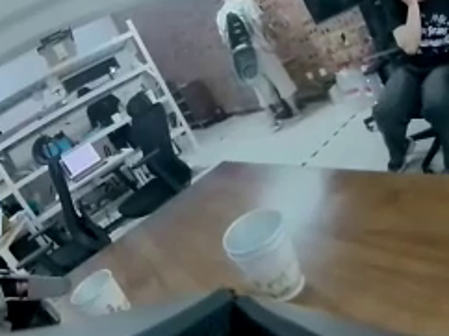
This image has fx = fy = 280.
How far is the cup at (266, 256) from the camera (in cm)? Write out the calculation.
True size ≈ 6.5 cm
Endpoints: (237, 268), (292, 246)
Size in pixels = √((292 − 237)² + (268 − 246)²) = 59 px
Depth = focal length × true size / size in pixels = 280 × 6.5 / 59 = 30.8 cm
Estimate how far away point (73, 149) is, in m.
2.537
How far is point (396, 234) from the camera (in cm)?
31.6
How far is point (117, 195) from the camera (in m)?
3.509
